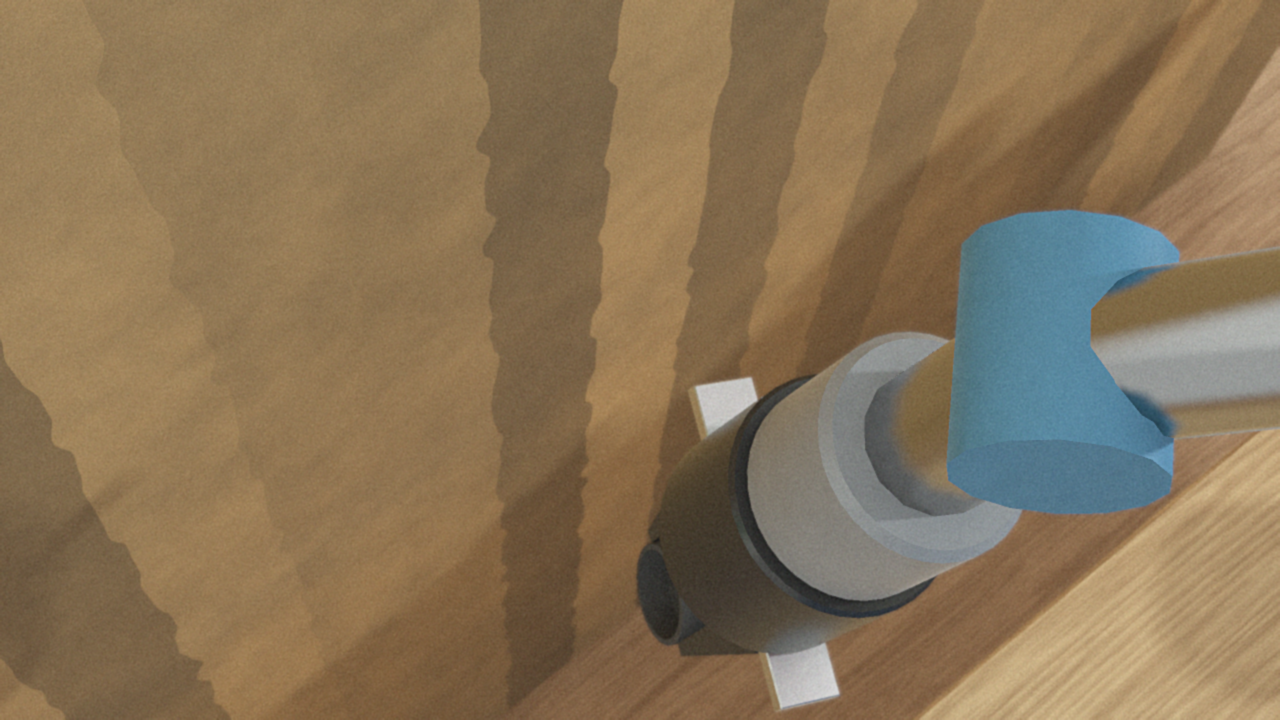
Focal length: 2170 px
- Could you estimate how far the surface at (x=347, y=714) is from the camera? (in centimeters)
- 127 cm.
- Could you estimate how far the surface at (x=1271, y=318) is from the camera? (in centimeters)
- 50 cm.
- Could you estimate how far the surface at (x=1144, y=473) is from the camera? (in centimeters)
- 53 cm.
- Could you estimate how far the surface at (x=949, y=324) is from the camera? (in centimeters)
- 160 cm.
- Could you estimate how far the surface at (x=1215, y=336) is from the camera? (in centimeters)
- 51 cm.
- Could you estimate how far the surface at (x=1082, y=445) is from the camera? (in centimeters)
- 52 cm.
